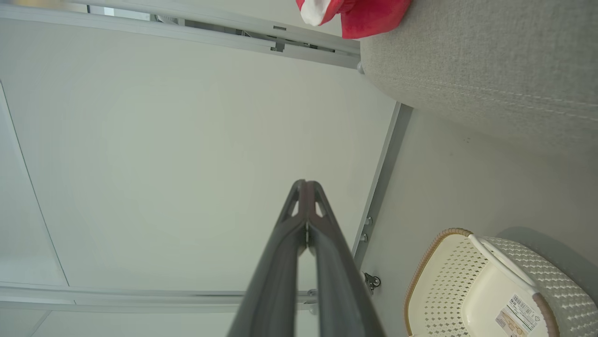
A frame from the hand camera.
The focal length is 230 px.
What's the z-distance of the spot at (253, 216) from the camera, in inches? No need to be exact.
34 in from the camera.
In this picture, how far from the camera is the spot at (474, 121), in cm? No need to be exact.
The camera is 23 cm from the spot at (474, 121).
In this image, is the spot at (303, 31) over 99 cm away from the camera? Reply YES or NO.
NO
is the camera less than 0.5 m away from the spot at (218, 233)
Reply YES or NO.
NO
